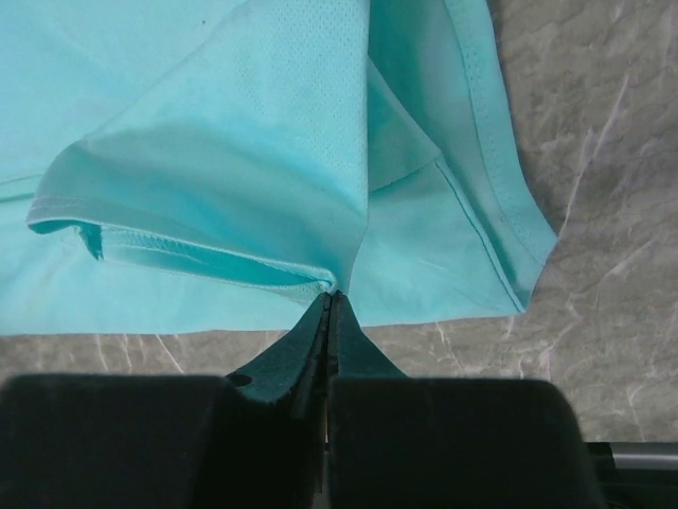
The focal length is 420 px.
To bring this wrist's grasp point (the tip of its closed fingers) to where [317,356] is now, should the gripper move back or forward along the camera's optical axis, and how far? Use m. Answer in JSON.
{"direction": "back", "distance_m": 0.059}

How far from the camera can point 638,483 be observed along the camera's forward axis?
9.12 inches

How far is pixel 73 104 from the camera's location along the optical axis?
0.231 m

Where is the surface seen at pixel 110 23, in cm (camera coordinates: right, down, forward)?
(-11.5, -11.1, 19.9)

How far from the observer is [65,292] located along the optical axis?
0.300 metres

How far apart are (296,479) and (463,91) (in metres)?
0.165

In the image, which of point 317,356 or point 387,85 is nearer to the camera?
point 317,356

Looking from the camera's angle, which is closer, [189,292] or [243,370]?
[243,370]

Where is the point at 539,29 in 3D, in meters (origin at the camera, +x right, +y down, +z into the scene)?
(0.075, -0.087, 0.162)

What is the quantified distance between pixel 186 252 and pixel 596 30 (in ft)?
0.615

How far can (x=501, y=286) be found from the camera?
206 millimetres

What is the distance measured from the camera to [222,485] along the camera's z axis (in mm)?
36

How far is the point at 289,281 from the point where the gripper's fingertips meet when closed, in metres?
0.029

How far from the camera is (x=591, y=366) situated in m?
0.216

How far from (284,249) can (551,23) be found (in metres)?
0.136

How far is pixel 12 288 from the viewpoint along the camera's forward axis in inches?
12.36

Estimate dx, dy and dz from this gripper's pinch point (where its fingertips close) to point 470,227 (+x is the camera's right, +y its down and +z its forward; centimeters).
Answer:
(6.5, -3.1, 5.3)

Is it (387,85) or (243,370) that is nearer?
(243,370)

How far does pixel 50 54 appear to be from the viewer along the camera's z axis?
0.218 metres

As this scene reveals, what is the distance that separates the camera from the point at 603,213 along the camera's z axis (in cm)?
18.3

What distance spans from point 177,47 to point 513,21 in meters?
0.151

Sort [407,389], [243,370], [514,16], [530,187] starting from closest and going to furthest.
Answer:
[407,389] → [243,370] → [514,16] → [530,187]

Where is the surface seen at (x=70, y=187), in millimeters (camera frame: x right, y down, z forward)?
(-113, -27, 168)

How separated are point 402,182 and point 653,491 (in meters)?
0.222

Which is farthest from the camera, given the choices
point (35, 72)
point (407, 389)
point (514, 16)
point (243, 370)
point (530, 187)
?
point (35, 72)

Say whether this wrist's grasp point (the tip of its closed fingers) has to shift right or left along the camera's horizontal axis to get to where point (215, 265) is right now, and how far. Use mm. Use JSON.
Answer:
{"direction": "left", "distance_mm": 53}

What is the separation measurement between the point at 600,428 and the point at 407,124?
199 millimetres
